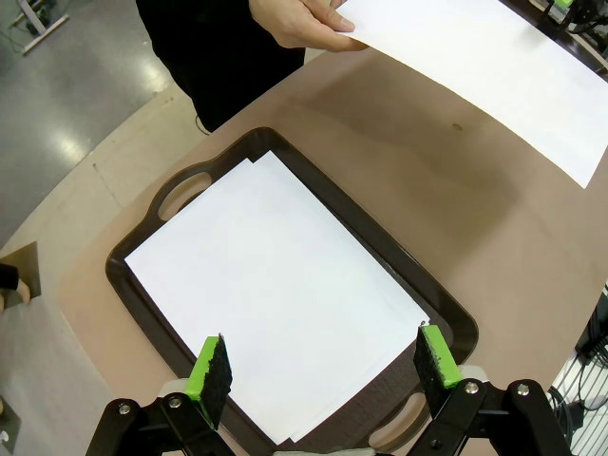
Where along the depth axis is the point at column 477, row 59, counting from the camera? Report lengths in meters. Just the number.
0.269
The point at column 95, row 393 to the point at column 147, row 229, how far? Report lengths in meters. Just the number.
1.238
dist the point at column 492, row 103 to the point at column 422, row 51? Report lengths in meters. Just the number.
0.080
